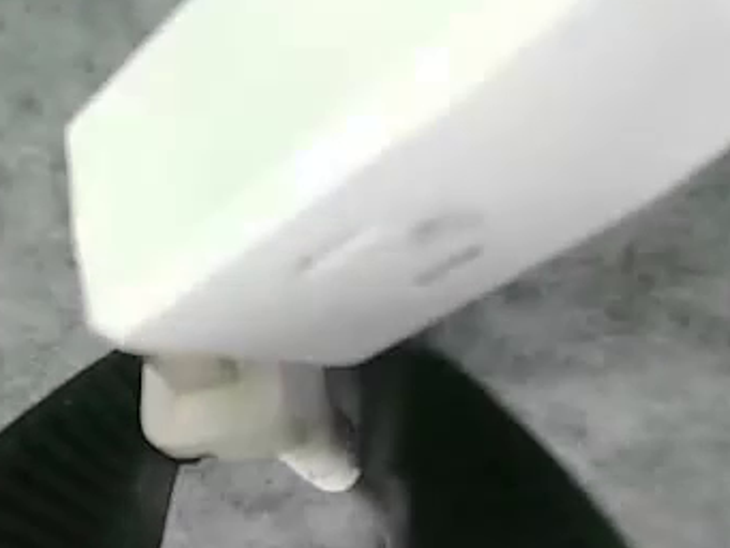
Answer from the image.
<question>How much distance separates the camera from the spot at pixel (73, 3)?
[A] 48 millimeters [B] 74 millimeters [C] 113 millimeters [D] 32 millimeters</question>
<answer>B</answer>
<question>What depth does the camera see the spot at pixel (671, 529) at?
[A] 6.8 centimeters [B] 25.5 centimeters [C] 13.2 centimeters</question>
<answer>C</answer>
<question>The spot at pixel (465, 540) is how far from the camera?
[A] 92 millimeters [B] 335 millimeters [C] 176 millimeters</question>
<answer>A</answer>
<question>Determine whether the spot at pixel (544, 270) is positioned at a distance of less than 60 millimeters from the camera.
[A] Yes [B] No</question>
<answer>B</answer>
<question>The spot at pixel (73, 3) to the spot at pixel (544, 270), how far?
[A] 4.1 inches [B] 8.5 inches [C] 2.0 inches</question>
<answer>C</answer>
